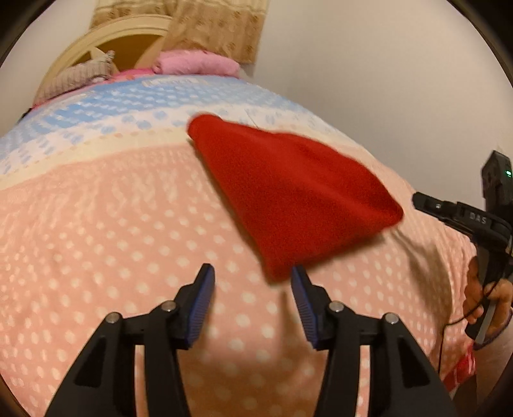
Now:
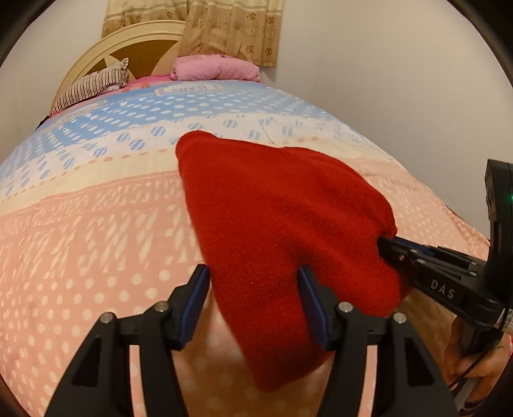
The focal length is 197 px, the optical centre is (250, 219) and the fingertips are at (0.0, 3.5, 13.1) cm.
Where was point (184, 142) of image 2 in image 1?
[196, 119]
